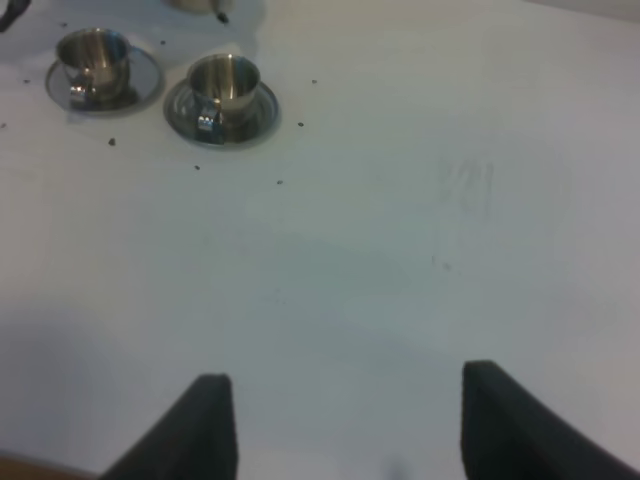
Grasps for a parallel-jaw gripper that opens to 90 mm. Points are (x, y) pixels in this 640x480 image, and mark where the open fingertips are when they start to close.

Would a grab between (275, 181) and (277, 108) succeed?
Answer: No

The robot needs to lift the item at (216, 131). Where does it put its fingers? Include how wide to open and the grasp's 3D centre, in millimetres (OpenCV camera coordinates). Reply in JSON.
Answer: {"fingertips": [[175, 106], [274, 107]], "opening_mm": 85, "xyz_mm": [-85, -117, 536]}

